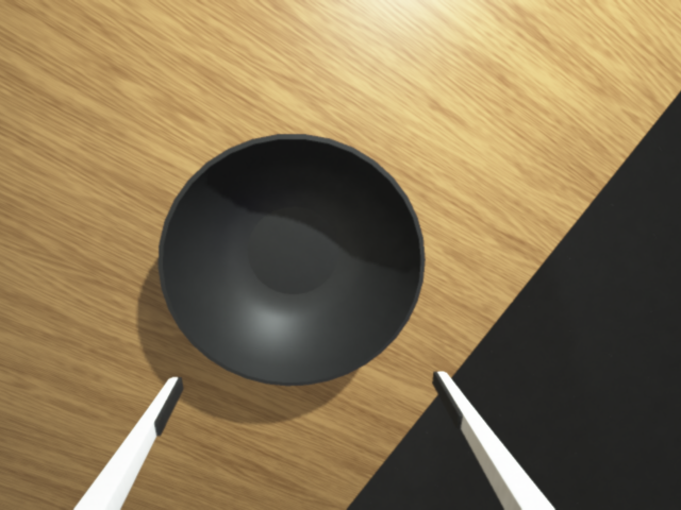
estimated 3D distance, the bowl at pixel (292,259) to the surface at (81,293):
18 cm
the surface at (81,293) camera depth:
26 cm
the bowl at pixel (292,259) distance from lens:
28 cm
